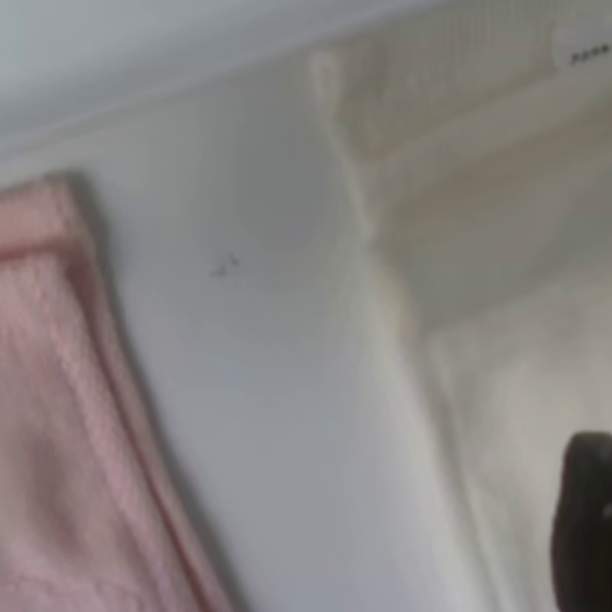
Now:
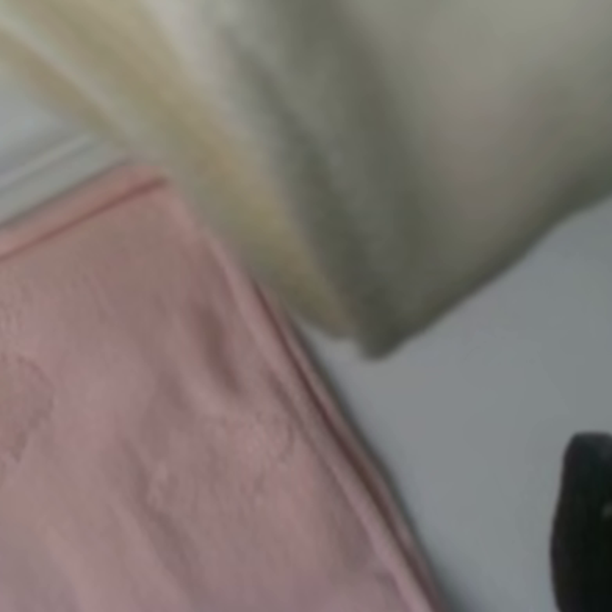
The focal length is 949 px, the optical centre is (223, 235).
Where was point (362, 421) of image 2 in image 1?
[245, 596]
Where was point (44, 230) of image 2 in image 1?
out of view
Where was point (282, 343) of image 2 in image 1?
[148, 489]
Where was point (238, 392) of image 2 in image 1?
[75, 550]
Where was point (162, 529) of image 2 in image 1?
out of view
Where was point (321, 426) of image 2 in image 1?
[187, 600]
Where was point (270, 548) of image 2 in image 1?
out of view
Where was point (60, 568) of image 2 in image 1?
out of view
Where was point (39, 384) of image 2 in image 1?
out of view
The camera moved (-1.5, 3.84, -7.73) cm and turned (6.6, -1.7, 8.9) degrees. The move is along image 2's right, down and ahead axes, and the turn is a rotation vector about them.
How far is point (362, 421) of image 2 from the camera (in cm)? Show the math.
In image 1: (245, 596)
Lens distortion: small
Without the rotation = (245, 596) rotated by (-6.6, 1.7, -8.9) degrees = (342, 717)
Disparity in y = 717 - 421 = 296 px
Pixels from centre = 717 - 235 = 482 px
Depth = (focal length * move down - pixels from centre * move ahead) / disparity = (949 * 3.84 - 482 * (-7.73)) / 296 = (3644.16 - (-3725.86)) / 296 = 7370.02 / 296 = 24.9 cm
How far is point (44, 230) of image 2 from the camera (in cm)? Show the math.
In image 1: out of view, so can't triangulate
Depth by eye ~ 22.6 cm
